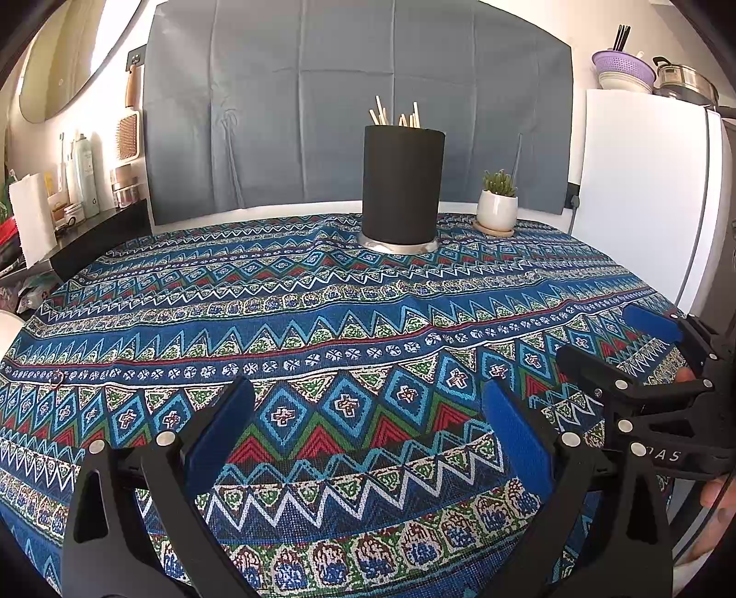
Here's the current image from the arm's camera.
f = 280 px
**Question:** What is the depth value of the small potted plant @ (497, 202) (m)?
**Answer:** around 0.448m

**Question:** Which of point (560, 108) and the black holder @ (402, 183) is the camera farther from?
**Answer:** point (560, 108)

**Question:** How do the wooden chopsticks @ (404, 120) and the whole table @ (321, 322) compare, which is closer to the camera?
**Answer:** the whole table

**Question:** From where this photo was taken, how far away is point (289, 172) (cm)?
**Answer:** around 56.1cm

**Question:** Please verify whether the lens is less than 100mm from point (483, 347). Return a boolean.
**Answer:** false

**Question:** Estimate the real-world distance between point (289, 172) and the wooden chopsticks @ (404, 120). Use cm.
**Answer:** around 29.8cm

